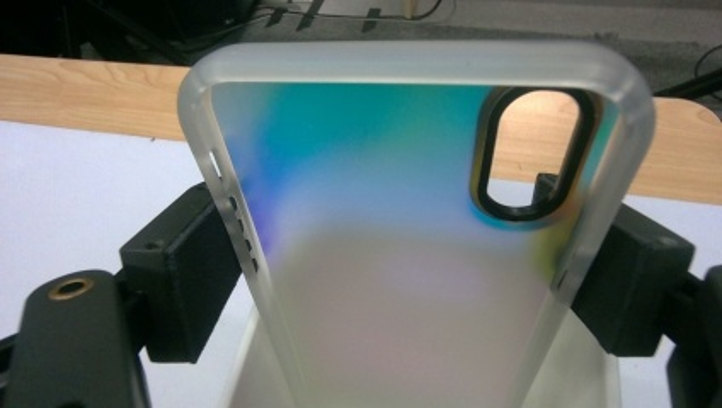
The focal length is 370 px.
The point at (x=212, y=36) — depth? It's roughly 56.0 in from the lens.
Identify whichever of the point at (x=33, y=254) and the point at (x=131, y=84) lies farther from the camera. I think the point at (x=131, y=84).
From the camera, how far is the point at (x=125, y=226)? Estimated at 9.8 in.
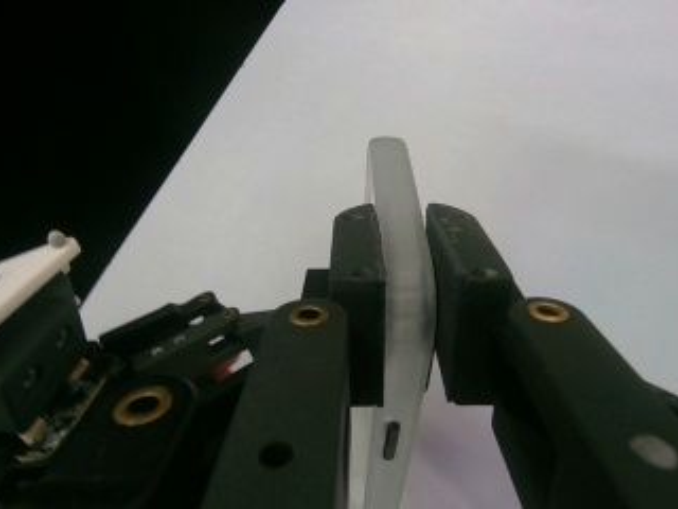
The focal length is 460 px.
The phone case @ (x=399, y=276) — depth? It's roughly 3.5 in from the lens.
Identify whichever of the point at (x=524, y=71) and the point at (x=81, y=391) lies farther from the camera. I think the point at (x=524, y=71).
From the camera, how far is the point at (x=195, y=340)? Estimated at 7.8 in.
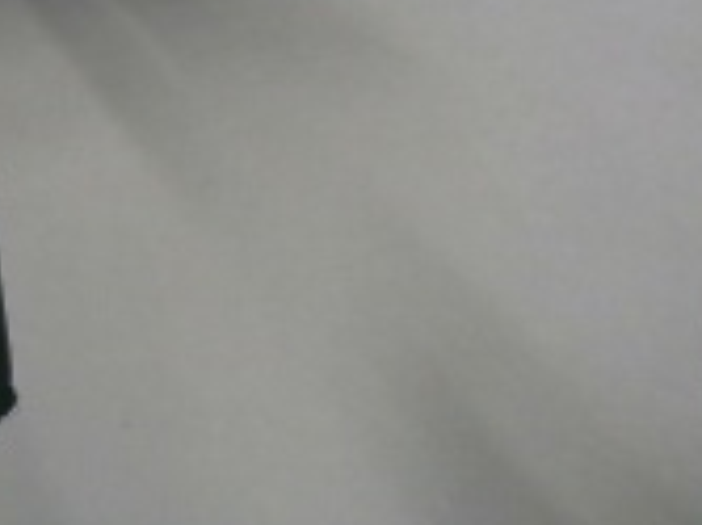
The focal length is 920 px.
The point at (x=393, y=422) — depth? It's roughly 6.8 in from the lens.
Identify whichever of the point at (x=636, y=296) and the point at (x=174, y=199) lies farther from the camera. I think the point at (x=174, y=199).
From the camera, how far is the point at (x=313, y=354)? Estimated at 7.2 in.
